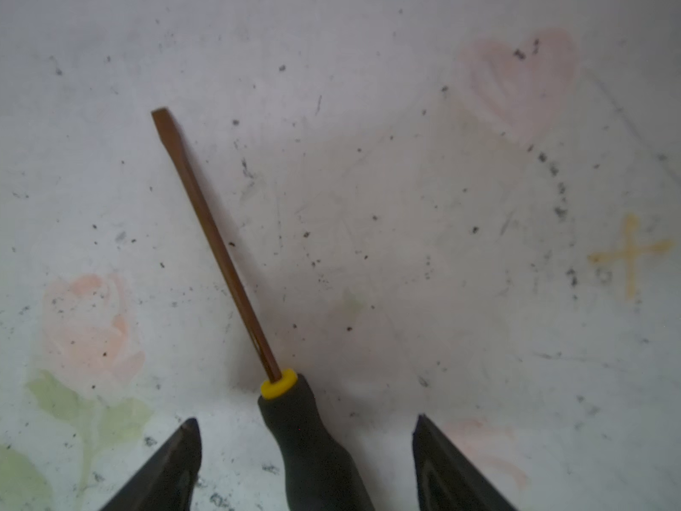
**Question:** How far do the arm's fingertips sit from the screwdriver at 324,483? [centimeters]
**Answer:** about 1.8 centimeters

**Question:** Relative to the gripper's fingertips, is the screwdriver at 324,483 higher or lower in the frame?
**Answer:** lower

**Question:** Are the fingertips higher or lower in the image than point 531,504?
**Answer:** higher

